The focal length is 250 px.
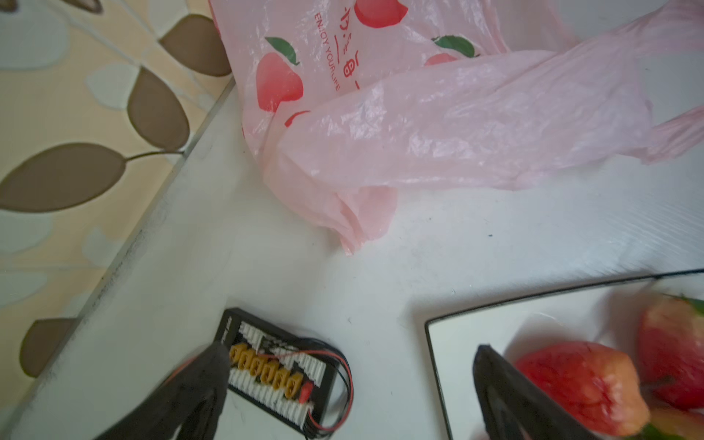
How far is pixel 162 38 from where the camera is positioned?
29.7cm

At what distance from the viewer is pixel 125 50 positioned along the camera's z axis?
277 mm

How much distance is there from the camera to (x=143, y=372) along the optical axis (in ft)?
0.991

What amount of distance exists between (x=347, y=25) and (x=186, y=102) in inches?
10.53

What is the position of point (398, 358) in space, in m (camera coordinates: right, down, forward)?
(0.045, 0.127, 0.239)

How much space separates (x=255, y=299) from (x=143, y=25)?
1.043 ft

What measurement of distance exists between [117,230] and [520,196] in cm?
52.2

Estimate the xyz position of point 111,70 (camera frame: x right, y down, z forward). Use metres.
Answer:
(-0.270, -0.156, 0.276)

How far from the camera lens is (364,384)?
242 mm

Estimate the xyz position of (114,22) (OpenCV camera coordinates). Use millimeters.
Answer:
(-251, -195, 260)

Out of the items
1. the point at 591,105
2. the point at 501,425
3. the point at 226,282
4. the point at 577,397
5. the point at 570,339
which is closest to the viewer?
the point at 501,425

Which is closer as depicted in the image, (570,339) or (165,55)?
(570,339)

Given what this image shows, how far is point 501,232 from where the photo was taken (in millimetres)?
239

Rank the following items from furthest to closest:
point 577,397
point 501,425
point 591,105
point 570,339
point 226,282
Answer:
point 226,282
point 570,339
point 577,397
point 591,105
point 501,425

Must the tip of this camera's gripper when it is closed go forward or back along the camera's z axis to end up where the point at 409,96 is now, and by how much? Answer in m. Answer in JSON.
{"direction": "forward", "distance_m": 0.067}

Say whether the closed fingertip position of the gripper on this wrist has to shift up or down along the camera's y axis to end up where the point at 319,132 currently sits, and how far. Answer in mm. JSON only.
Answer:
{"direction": "up", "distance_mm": 103}

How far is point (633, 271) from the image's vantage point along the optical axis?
0.210m

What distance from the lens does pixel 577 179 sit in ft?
0.764

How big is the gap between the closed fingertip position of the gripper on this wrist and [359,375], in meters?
0.177

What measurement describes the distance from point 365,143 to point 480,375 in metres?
0.127

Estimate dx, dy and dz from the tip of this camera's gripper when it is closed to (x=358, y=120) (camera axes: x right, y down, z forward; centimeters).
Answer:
(0.5, -11.0, 6.5)

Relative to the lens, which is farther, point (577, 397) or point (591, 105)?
point (577, 397)

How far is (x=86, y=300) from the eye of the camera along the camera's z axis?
0.364 meters

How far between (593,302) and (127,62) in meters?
0.520

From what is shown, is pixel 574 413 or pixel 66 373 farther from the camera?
pixel 66 373

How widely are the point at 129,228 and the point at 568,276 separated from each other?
546 mm

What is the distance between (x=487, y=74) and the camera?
0.509 feet
